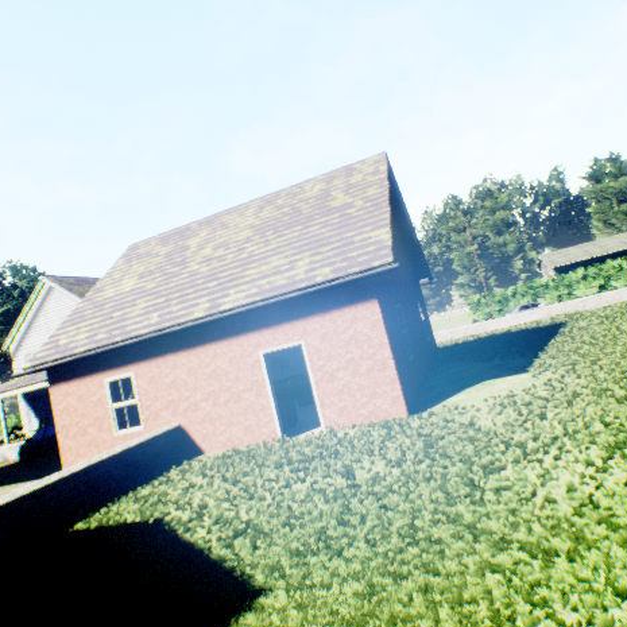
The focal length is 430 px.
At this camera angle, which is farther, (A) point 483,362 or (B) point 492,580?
(A) point 483,362

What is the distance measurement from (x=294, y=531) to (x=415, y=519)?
1459 mm

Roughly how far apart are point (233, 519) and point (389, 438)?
10.2 feet

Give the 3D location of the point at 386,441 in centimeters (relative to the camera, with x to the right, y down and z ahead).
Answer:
(136, 234, 814)

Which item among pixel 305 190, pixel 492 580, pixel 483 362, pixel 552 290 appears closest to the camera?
pixel 492 580

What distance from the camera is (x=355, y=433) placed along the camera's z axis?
9.15 metres

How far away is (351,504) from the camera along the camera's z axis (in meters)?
5.62

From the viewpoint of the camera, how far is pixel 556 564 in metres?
3.43

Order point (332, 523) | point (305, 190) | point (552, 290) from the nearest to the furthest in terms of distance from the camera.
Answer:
point (332, 523) < point (305, 190) < point (552, 290)

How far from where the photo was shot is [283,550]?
16.3 ft

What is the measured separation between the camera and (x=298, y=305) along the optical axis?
1052 centimetres

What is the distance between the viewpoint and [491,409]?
8237 millimetres

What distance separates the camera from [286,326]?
420 inches

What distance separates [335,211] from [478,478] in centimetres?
891

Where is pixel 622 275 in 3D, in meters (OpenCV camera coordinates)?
(33.06, -4.09, 44.48)

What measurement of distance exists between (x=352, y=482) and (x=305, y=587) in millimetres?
2432

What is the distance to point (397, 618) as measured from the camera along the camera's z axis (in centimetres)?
335

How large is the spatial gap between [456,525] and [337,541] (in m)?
1.26

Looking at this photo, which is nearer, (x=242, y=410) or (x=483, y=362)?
(x=242, y=410)

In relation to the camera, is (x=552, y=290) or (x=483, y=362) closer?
(x=483, y=362)

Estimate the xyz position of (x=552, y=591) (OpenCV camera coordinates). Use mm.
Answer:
(1755, 2022, 3259)

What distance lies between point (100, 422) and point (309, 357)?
21.8 ft

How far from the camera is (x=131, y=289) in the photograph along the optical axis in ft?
48.0
